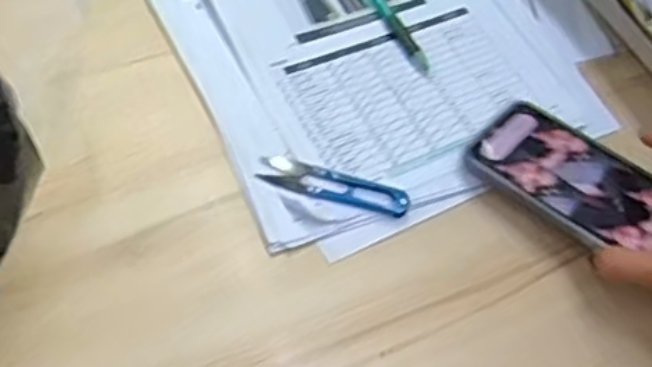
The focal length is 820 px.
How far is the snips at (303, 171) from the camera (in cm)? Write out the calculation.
Edge pixels: (262, 163), (411, 206)
Actual size ≈ 10.6 cm
Size in pixels = √((411 − 262)² + (206 − 163)²) = 155 px
Distance from the camera = focal length × actual size ÷ size in pixels = 820 × 10.6 ÷ 155 = 56.1 cm
